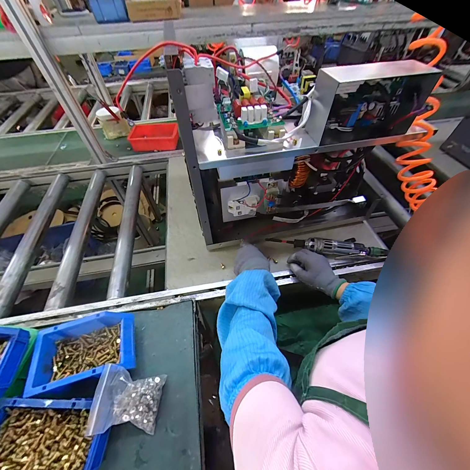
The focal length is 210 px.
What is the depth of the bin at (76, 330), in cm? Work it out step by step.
Opposite edges: (28, 370), (135, 336)
True size ≈ 21.6 cm
Apparent size = sqrt((135 - 28)^2 + (370 - 336)^2) = 112 px
Depth = focal length * true size / apparent size = 210 * 21.6 / 112 = 40.5 cm
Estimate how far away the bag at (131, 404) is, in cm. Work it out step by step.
Opposite edges: (107, 364), (92, 436)
True size ≈ 12.8 cm
Apparent size = sqrt((107 - 92)^2 + (436 - 364)^2) = 74 px
Depth = focal length * true size / apparent size = 210 * 12.8 / 74 = 36.3 cm
